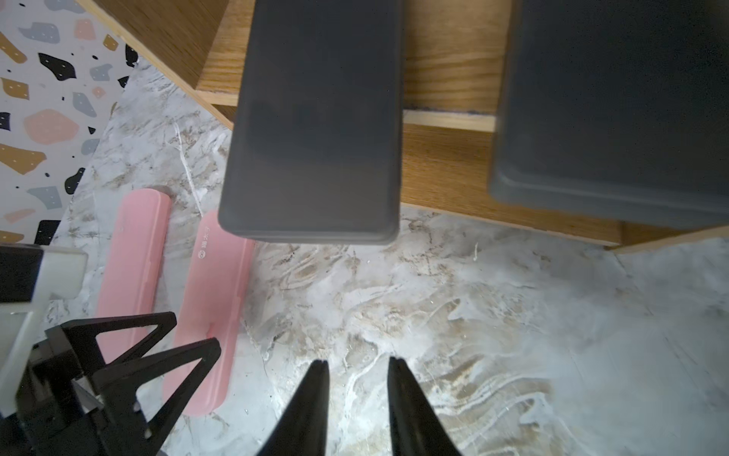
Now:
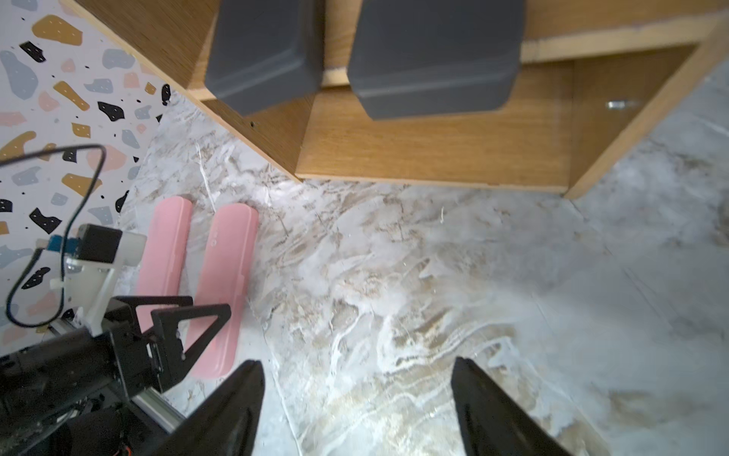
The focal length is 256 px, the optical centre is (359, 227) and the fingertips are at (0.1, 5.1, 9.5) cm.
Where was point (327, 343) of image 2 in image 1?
[340, 383]
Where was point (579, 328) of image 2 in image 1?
[616, 390]
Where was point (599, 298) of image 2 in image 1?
[638, 361]
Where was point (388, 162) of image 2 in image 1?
[419, 185]
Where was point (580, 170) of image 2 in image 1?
[637, 231]
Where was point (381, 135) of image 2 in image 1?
[413, 153]
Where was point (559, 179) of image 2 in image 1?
[611, 234]
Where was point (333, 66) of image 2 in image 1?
[424, 106]
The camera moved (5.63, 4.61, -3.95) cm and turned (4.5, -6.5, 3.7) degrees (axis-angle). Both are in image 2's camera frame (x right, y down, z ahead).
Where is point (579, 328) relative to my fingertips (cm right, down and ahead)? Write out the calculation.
Same point in image 1: (616, 390)
Lens distortion: small
Corrected for the turn = (616, 390) rotated by (-4.5, 6.5, -3.7) degrees = (714, 425)
Disparity in x = 714 - 579 = 135 px
Pixels from centre = 714 - 359 = 355 px
Depth = (focal length * move right - pixels from centre * move ahead) / disparity = (256 * 5.63 - 355 * (-3.95)) / 135 = (1441.28 - (-1402.25)) / 135 = 2843.53 / 135 = 21.1 cm
Right of the camera: about 18.2 cm
Down from the camera: about 7.8 cm
Offset = (right, down, depth) - fingertips = (18.2, 7.8, 21.1) - (0.1, 5.1, 9.5) = (18.1, 2.7, 11.6) cm
Would closing now pinch that exact spot? no
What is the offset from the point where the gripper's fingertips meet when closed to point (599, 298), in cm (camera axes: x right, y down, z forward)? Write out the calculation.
Same point in image 1: (638, 361)
Lens distortion: small
Corrected for the turn = (638, 361) rotated by (-4.5, 6.5, -3.7) degrees = (739, 388)
Disparity in x = 739 - 599 = 140 px
Pixels from centre = 739 - 359 = 380 px
Depth = (focal length * move right - pixels from centre * move ahead) / disparity = (256 * 5.63 - 380 * (-3.95)) / 140 = (1441.28 - (-1501)) / 140 = 2942.28 / 140 = 21.0 cm
Right of the camera: about 19.8 cm
Down from the camera: about 5.5 cm
Offset = (right, down, depth) - fingertips = (19.8, 5.5, 21.0) - (0.1, 5.1, 9.5) = (19.7, 0.4, 11.5) cm
Would closing now pinch that exact spot? no
